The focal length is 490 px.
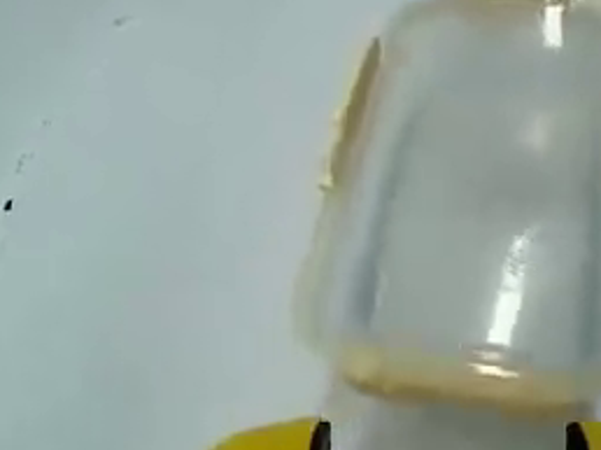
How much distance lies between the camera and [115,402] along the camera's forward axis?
0.790ft

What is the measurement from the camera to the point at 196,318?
0.249m

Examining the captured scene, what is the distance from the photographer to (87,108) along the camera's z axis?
0.380 m

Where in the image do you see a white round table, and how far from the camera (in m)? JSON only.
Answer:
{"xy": [66, 318], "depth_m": 0.279}

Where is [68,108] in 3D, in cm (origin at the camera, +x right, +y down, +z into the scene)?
(-21.0, -9.3, 39.1)

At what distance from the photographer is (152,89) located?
0.359 meters

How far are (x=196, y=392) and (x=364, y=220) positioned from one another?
120 mm

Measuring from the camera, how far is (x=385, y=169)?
0.252 metres

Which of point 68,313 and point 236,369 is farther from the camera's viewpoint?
point 68,313

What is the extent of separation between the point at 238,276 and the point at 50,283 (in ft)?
0.477

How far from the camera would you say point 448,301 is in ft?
0.689

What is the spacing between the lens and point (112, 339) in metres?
0.260

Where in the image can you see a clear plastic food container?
(488,204)

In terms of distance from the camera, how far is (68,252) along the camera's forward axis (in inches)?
11.95

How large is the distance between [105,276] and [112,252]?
0.050ft

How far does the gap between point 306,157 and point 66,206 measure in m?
0.183

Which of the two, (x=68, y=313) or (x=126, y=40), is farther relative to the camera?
(x=126, y=40)

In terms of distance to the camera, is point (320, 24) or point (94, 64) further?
point (94, 64)

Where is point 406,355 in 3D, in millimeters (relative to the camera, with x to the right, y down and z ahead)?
(42, 55, 199)
